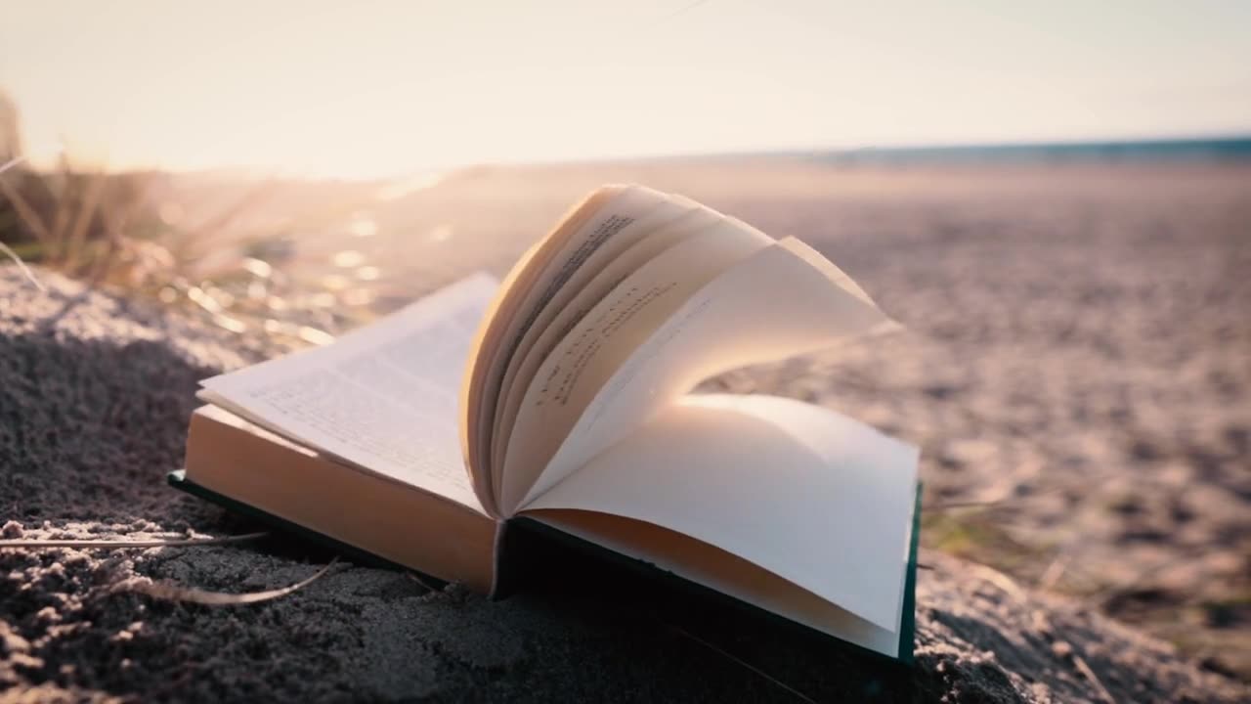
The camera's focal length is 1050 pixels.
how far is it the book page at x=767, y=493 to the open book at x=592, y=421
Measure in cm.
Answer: About 7.3 cm, straight-line.
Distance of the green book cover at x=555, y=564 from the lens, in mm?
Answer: Roughly 373 mm from the viewpoint.
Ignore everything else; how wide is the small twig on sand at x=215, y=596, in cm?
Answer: Around 0.3 cm across.
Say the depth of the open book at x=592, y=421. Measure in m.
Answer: 0.326 m, roughly.
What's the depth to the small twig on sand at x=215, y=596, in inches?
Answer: It's 11.4 in away.
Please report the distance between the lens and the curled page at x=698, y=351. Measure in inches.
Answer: Approximately 14.6 in.
